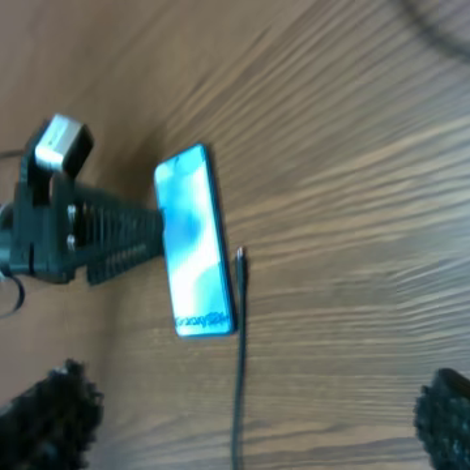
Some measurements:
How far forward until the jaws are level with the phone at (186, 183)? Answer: 27.5 centimeters
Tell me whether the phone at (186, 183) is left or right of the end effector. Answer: left
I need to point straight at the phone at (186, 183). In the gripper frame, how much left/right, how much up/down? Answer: left by 7.2 centimeters; down by 4.1 centimeters
